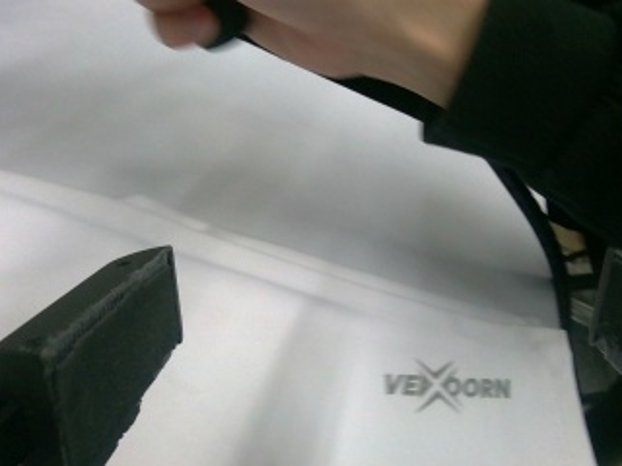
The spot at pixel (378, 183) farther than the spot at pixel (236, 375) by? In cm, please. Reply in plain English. 10.9 cm farther.
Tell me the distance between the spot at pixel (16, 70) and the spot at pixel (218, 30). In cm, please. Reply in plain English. About 15.0 cm apart.
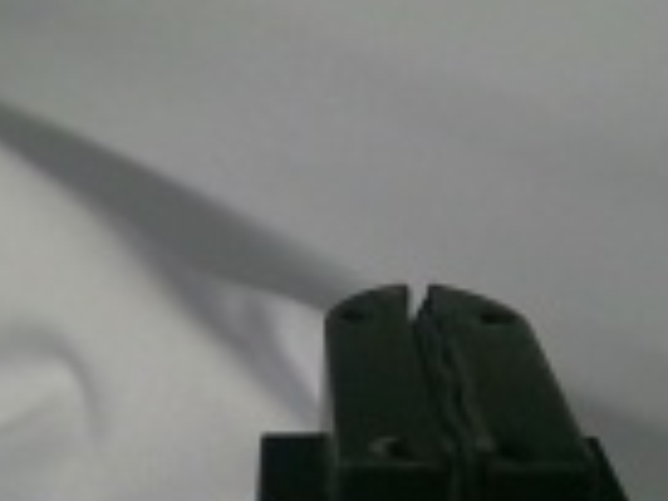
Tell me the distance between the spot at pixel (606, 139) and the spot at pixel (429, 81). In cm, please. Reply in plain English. About 3.8 cm apart.
